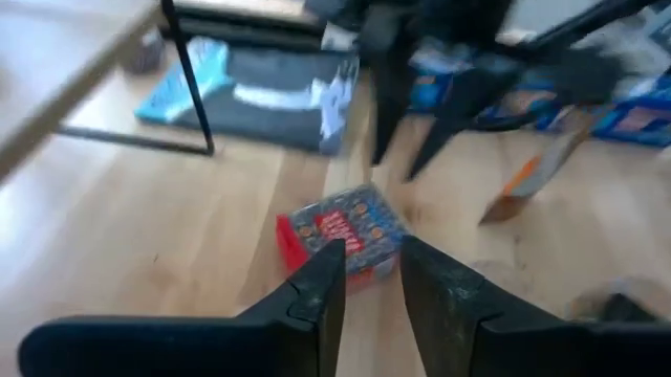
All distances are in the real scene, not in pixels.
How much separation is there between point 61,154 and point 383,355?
0.341m

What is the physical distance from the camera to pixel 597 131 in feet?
1.281

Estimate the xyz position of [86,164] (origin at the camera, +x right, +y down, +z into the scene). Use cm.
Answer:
(-23.5, -2.5, 31.4)

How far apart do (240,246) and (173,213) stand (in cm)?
6.9

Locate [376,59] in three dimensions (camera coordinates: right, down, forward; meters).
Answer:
(0.023, -0.078, 0.201)

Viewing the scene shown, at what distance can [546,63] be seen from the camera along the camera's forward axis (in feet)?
0.518

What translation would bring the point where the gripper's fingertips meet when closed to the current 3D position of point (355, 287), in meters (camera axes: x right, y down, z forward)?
(0.003, 0.052, 0.141)

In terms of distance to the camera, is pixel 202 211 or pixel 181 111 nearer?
pixel 202 211

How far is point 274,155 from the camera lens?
0.342 meters

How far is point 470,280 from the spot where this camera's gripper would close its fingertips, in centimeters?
4.2

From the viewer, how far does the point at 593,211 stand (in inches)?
13.08

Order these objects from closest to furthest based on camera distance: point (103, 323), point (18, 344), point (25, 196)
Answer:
1. point (103, 323)
2. point (18, 344)
3. point (25, 196)

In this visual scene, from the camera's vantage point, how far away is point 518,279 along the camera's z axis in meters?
0.278

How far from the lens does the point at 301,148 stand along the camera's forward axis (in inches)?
13.85

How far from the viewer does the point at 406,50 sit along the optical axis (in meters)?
0.207

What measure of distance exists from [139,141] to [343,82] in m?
0.230

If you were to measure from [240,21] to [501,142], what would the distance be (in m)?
0.384

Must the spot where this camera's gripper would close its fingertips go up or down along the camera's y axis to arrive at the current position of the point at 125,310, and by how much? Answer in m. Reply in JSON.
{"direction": "down", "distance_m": 0.065}

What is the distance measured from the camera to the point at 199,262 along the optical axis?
0.870ft

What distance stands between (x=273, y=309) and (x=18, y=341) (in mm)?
265

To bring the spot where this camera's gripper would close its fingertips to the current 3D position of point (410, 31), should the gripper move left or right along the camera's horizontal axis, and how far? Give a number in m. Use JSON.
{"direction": "right", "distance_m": 0.033}

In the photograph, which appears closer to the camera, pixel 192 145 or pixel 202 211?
pixel 202 211

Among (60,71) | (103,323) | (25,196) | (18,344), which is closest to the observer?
(103,323)

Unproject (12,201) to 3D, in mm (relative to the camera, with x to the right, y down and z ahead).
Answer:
(-276, 9, 284)

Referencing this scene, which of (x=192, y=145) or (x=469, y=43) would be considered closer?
(x=469, y=43)

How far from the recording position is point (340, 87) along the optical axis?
0.400 meters

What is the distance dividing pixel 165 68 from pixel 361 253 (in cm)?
35.3
